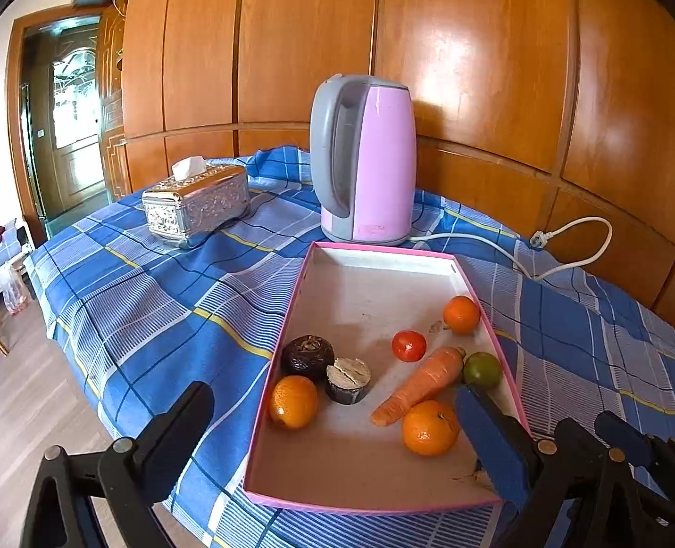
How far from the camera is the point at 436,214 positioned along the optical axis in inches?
21.21

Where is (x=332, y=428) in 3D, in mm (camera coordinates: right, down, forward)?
(-4, 110, 186)

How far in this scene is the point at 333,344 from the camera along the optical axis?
257mm

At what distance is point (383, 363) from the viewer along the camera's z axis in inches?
9.48

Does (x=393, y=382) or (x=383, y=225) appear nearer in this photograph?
(x=393, y=382)

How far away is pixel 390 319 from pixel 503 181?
39.4 cm

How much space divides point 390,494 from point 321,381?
0.105 m

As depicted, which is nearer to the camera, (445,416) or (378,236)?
(445,416)

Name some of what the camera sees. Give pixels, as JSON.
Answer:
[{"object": "wood panels", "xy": [469, 54]}]

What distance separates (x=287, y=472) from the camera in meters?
0.154

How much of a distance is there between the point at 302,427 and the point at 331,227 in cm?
29.4

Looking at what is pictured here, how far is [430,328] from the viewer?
28.2 centimetres

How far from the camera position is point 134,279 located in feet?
1.077

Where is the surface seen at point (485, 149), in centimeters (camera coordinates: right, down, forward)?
(27.9, -24.1, 46.2)

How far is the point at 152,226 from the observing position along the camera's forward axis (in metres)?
0.422

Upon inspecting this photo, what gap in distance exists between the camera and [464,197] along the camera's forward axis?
0.525 m

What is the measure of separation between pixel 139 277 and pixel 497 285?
0.500 m

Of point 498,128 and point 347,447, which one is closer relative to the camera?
point 347,447
